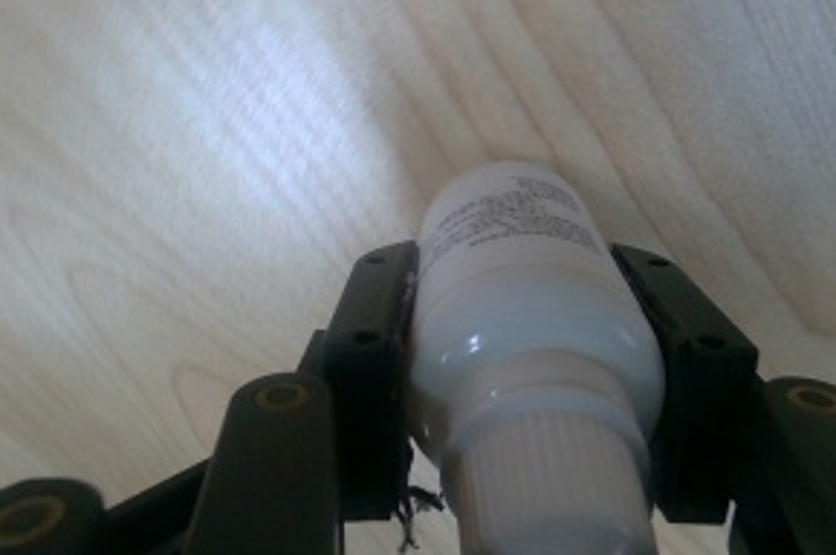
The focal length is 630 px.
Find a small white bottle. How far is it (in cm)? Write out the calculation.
Position in the image: (530, 313)
Edge pixels: (412, 388), (663, 388)
Size in pixels = 663 - 412 = 251 px
True size ≈ 3.1 cm
Distance = focal length · true size / size in pixels = 630 · 3.1 / 251 = 7.8 cm
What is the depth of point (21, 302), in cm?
13.0
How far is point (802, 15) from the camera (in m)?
0.10
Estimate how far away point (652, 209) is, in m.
0.12
